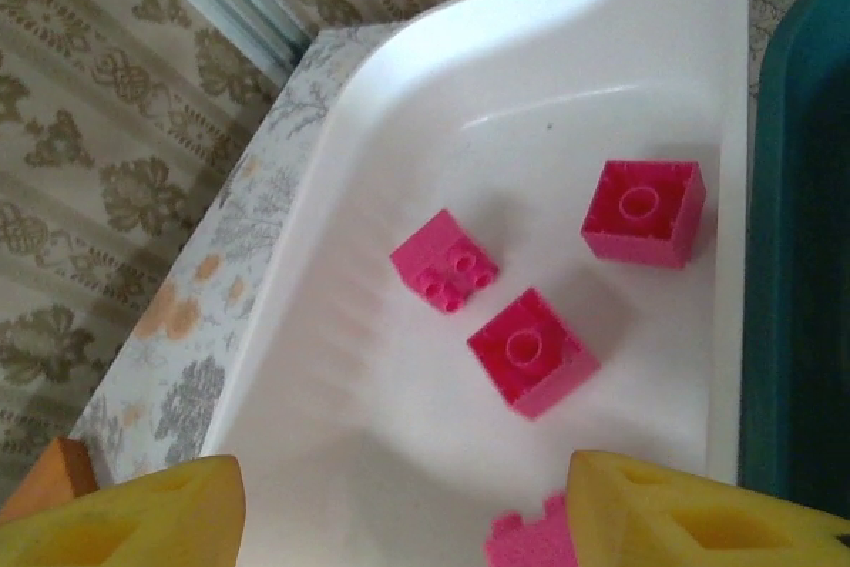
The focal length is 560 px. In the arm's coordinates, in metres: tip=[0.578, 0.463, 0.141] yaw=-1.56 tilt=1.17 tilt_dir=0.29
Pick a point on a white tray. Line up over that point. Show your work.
White tray: pixel (366, 127)
Spot straight below the gripper: (561, 546)
Gap right in the picture: about -0.051 m
Gap up in the picture: about 0.183 m
Picture right, in the arm's axes = (cos(yaw), sin(yaw)) = (cos(-1.56), sin(-1.56)) = (0.011, -1.000)
Picture up, in the arm's axes = (-sin(yaw), cos(yaw)) = (1.000, 0.011)
Move = gap right * picture right + gap up * picture up = -0.051 * (0.011, -1.000) + 0.183 * (1.000, 0.011) = (0.182, 0.053) m
Target = tip + move = (0.578, 0.463) + (0.182, 0.053) = (0.760, 0.516) m
Length of the move = sqrt(0.182^2 + 0.053^2) = 0.190 m
Lined up already (within 0.02 m)? 0.190 >= 0.02, so no
